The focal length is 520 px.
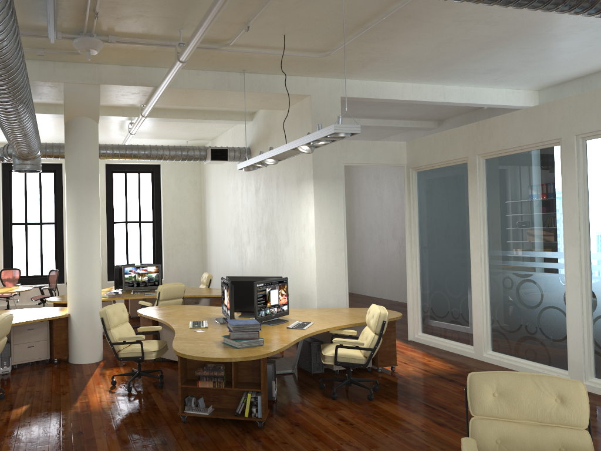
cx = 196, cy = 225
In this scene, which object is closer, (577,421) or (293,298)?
(577,421)

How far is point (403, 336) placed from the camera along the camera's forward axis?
9243mm

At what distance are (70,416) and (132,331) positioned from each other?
1.58 meters

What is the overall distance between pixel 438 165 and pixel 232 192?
17.0 feet

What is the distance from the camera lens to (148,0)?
565 cm

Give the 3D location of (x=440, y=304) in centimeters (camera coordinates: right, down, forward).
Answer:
(391, 126, 834)

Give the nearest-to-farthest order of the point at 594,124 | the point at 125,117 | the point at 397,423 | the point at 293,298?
the point at 397,423 < the point at 594,124 < the point at 293,298 < the point at 125,117

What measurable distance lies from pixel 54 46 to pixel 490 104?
25.2 ft

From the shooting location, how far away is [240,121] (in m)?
11.1

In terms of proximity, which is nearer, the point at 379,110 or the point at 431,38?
the point at 431,38

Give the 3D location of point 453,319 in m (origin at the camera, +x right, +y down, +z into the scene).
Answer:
(3.98, 1.45, 8.07)

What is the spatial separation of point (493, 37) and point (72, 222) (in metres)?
6.40

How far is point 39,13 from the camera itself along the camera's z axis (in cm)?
591

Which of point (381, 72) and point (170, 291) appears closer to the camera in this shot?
point (381, 72)

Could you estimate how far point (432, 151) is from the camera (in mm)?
8338

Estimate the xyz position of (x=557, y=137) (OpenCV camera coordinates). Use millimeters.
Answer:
(4338, -1053, 6249)

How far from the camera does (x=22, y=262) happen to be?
2022cm

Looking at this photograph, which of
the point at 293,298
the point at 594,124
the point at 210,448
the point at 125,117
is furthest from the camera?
the point at 125,117

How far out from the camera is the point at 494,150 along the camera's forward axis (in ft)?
23.5

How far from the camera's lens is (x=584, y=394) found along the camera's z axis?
2.94 meters

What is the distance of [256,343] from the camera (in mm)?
5296

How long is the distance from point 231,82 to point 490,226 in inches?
171

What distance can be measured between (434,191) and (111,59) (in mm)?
5475
